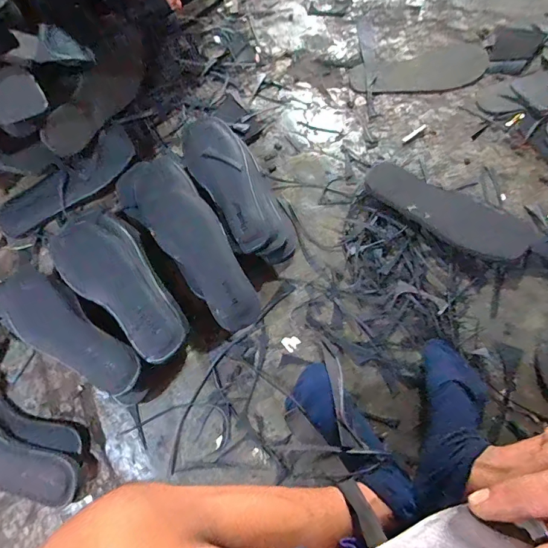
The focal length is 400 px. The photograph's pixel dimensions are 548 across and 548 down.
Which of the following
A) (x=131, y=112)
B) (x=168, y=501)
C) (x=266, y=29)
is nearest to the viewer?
(x=168, y=501)

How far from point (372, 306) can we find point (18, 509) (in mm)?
573

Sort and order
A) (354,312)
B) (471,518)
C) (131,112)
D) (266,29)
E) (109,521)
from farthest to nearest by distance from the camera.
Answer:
(266,29) → (131,112) → (354,312) → (109,521) → (471,518)

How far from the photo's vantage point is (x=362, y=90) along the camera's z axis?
74.7 cm

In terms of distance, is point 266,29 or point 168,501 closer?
point 168,501

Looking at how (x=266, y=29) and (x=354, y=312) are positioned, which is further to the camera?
(x=266, y=29)

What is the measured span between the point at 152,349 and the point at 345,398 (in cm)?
25.7

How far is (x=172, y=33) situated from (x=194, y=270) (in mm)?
530

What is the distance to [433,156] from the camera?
684 mm

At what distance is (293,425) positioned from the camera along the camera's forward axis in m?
0.520

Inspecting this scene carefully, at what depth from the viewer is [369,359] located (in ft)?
1.878

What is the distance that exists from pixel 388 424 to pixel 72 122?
661 millimetres

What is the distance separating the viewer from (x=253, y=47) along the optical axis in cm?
79.5

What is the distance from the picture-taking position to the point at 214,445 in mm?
549

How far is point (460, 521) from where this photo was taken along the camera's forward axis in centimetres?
19.3

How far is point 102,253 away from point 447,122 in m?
0.622

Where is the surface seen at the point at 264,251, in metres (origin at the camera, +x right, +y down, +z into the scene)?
(-0.015, -0.034, 0.608)

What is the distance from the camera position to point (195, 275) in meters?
0.571

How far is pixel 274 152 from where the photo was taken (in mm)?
699

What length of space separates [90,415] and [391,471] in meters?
0.420

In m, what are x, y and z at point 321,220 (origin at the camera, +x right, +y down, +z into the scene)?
(0.078, -0.087, 0.649)

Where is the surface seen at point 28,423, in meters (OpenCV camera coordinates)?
(-0.356, 0.217, 0.575)

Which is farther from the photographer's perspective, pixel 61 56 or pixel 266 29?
pixel 266 29
